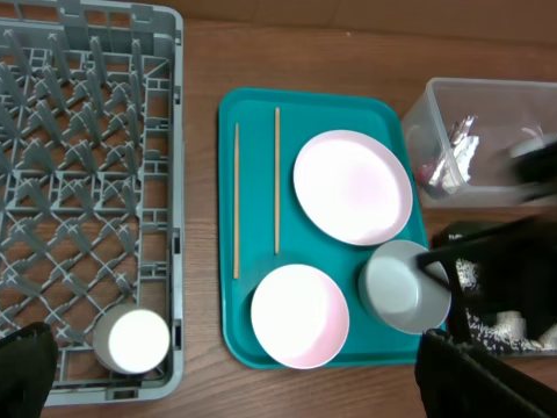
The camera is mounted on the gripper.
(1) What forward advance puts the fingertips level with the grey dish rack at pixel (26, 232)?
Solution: 30.5 centimeters
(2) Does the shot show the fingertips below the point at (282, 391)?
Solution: no
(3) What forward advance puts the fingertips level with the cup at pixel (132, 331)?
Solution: 19.2 centimeters
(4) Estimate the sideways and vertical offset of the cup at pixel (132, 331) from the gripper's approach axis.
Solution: 9.7 centimeters left, then 18.2 centimeters down
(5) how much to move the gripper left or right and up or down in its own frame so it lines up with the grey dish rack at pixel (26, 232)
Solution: 24.4 centimeters left, then 14.2 centimeters down
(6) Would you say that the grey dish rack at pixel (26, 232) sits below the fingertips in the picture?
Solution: no
